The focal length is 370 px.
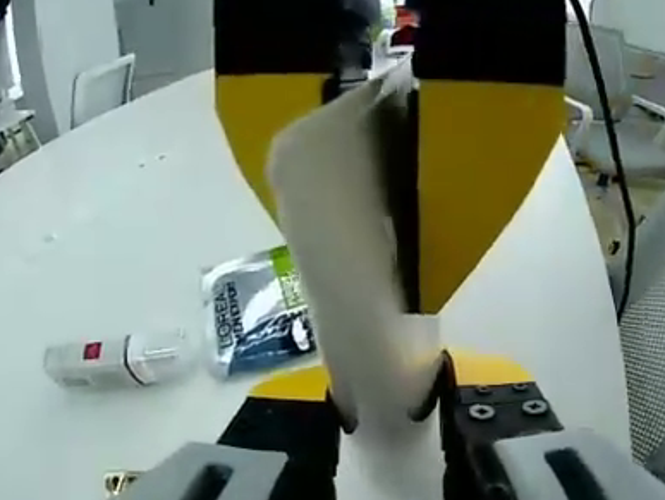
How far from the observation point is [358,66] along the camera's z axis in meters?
0.056

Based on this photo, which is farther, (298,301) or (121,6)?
(121,6)

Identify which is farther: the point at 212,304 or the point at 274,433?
the point at 212,304

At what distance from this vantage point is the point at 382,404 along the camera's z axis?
77 millimetres

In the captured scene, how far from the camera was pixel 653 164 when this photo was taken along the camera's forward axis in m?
1.054

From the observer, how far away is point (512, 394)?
2.93 inches

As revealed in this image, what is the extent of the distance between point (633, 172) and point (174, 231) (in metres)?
1.614

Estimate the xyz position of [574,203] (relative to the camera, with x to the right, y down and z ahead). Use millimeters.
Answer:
(255, -41, 320)

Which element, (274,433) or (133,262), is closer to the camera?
(274,433)

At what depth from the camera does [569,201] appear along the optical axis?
0.323m

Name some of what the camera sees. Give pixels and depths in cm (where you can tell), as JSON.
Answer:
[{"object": "white flat sachet", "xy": [335, 205], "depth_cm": 4.7}, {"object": "white round table", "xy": [24, 241]}, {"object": "red label", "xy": [93, 353], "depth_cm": 20.4}]

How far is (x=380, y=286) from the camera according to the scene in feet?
0.197

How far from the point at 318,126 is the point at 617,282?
0.300m

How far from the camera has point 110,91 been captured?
105.6 centimetres

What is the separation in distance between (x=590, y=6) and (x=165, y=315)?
2.407 meters

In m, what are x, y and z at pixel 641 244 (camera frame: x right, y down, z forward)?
(0.242, 0.008, 0.211)

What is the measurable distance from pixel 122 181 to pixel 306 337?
0.417 metres

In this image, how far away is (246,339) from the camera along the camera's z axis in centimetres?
24.4
